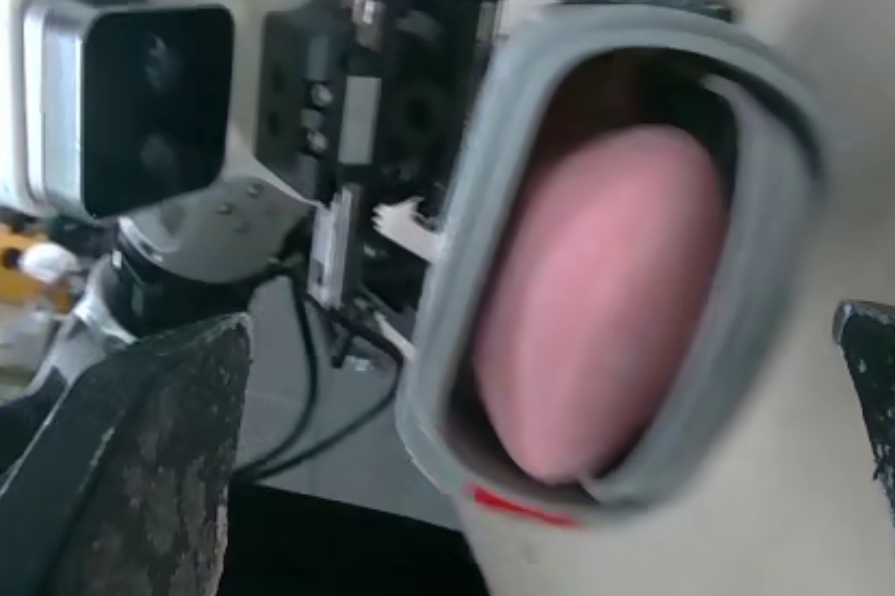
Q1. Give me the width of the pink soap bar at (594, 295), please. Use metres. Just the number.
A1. 0.024

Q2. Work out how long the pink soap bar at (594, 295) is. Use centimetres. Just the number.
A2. 4.4

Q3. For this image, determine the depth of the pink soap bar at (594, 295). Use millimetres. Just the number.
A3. 93

